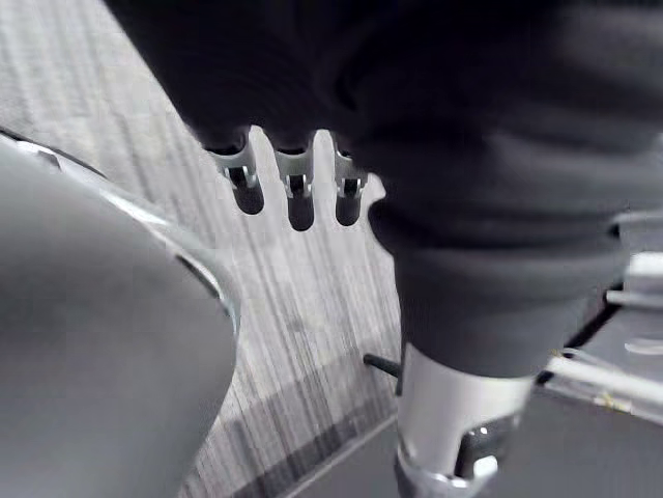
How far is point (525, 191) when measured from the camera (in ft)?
0.169

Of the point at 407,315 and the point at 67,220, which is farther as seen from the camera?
the point at 67,220

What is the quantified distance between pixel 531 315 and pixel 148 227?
0.618 feet

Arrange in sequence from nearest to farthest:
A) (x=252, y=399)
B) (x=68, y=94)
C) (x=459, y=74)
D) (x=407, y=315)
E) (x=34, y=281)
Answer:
(x=459, y=74), (x=407, y=315), (x=34, y=281), (x=68, y=94), (x=252, y=399)

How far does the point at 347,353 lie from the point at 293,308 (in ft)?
0.614

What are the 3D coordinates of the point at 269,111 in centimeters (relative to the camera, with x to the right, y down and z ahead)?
(-2.0, -4.1, 8.7)

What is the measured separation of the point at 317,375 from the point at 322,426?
12.4 cm

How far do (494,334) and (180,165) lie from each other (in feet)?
1.893

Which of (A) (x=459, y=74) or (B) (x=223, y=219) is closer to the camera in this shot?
(A) (x=459, y=74)

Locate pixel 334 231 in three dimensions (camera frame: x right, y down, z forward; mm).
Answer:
(-14, -62, 716)

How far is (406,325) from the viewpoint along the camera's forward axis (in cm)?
8.6

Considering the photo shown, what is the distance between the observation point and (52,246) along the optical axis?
0.392 feet

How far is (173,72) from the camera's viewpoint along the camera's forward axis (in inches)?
3.08

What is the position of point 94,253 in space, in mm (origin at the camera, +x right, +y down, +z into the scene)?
(-104, -2, 133)

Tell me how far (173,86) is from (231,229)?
52.8 cm

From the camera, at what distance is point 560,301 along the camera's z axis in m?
0.059

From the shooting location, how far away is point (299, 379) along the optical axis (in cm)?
68.6

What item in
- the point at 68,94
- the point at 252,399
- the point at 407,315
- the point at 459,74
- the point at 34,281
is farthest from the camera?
the point at 252,399

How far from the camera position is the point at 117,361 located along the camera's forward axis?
0.452ft

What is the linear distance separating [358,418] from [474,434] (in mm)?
775

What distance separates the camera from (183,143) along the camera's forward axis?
0.528 m

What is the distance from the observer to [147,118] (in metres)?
0.498

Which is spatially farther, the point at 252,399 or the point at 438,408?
the point at 252,399
